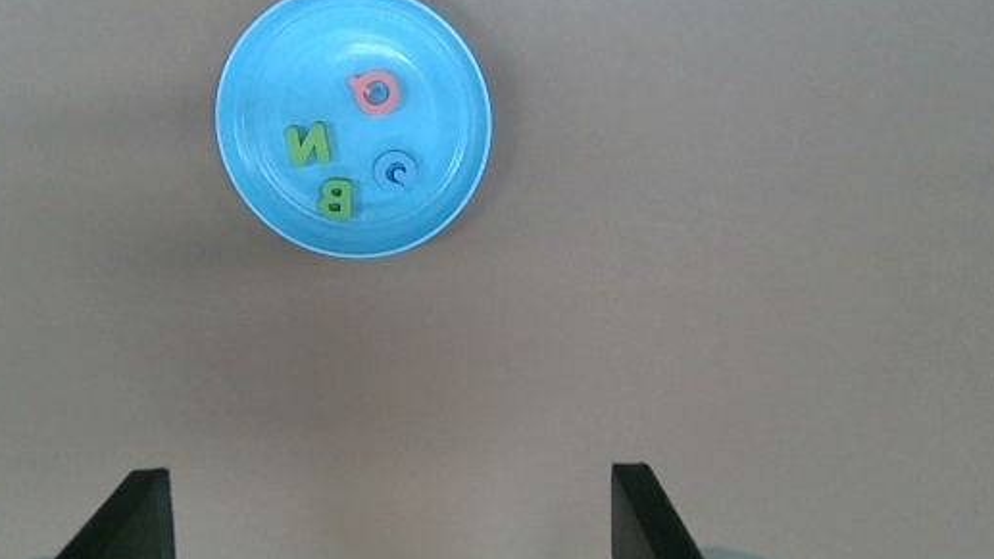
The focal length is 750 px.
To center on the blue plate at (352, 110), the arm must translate left.
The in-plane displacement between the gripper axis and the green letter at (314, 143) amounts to 8 cm left and 6 cm up.
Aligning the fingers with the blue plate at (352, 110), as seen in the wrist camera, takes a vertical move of 9 cm up.
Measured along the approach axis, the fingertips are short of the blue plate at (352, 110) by 40 cm.
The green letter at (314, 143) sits 55 cm from the camera.
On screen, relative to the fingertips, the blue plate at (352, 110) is higher.
